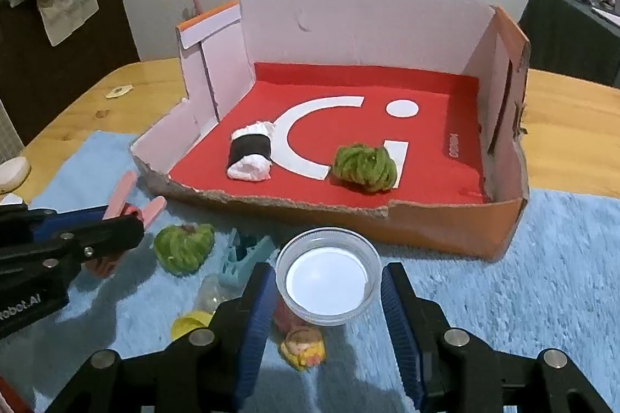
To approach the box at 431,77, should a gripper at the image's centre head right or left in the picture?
right

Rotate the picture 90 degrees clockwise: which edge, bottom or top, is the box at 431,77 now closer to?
bottom

